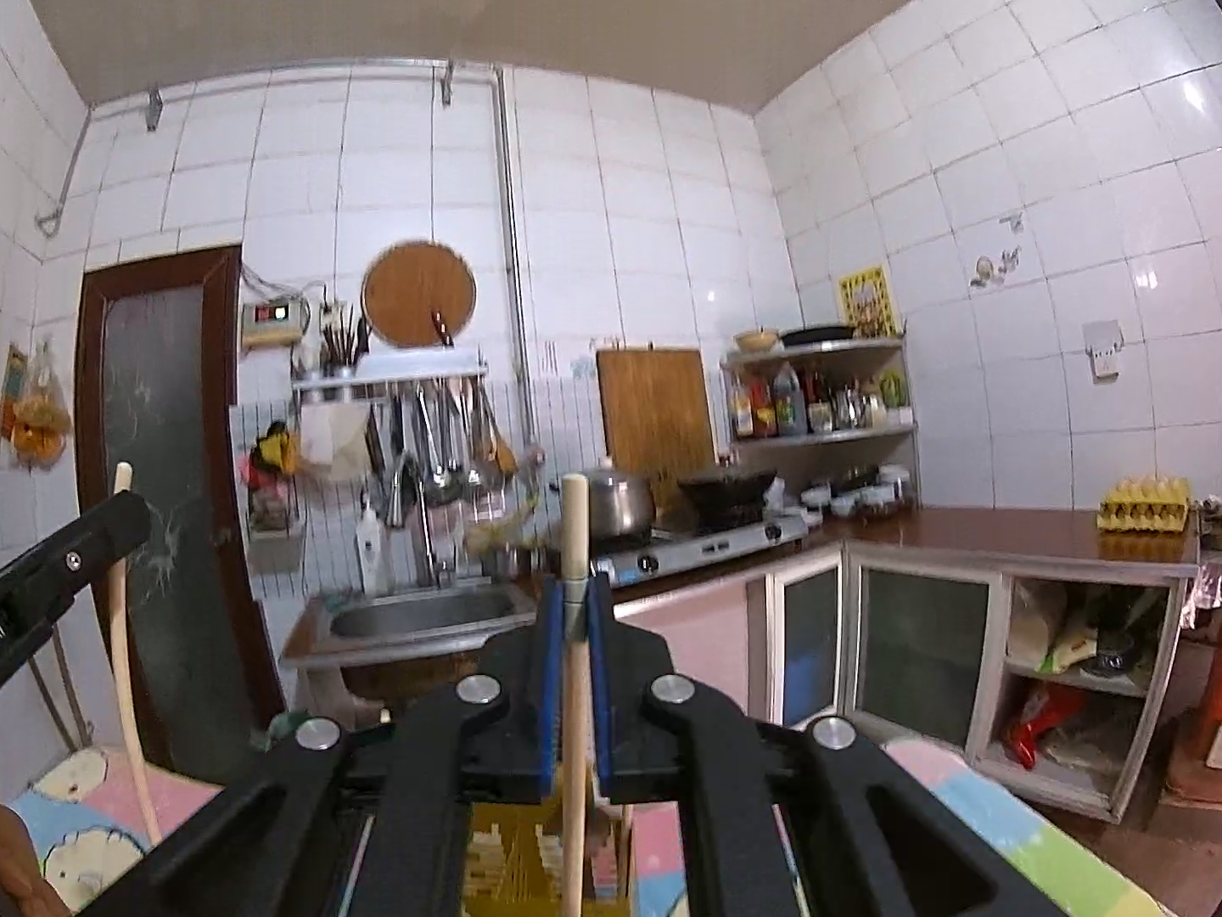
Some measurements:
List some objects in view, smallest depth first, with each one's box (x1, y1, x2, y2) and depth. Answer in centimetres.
metal sink: [329, 582, 536, 663], 111.6 cm
gas stove: [591, 515, 808, 587], 127.1 cm
silver cooking pot: [582, 458, 656, 541], 134.8 cm
white soap bottle: [356, 492, 393, 595], 142.8 cm
black wok: [678, 464, 776, 525], 148.1 cm
round wooden cutting board: [362, 241, 476, 347], 153.7 cm
rectangular wooden cutting board: [597, 348, 715, 525], 183.6 cm

